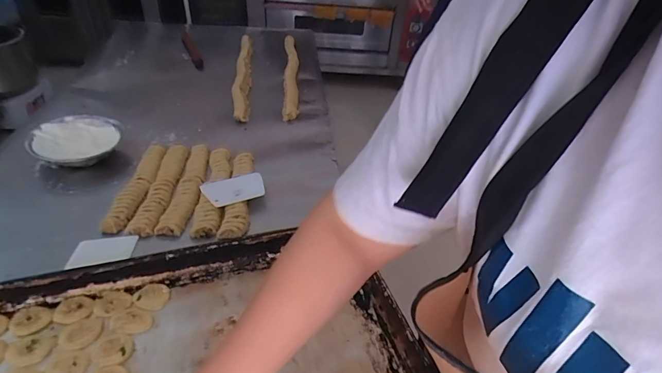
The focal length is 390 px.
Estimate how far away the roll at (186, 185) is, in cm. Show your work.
Endpoints: (205, 144), (163, 235)
Physical size ≈ 22.3 cm
Apparent size = √((205 - 163)² + (235 - 144)²) = 100 px
Depth = focal length · physical size / apparent size = 390 · 22.3 / 100 = 87.0 cm
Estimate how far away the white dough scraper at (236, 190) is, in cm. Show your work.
Endpoints: (202, 194), (262, 180)
Physical size ≈ 13.3 cm
Apparent size = √((262 - 202)² + (194 - 180)²) = 62 px
Depth = focal length · physical size / apparent size = 390 · 13.3 / 62 = 83.7 cm
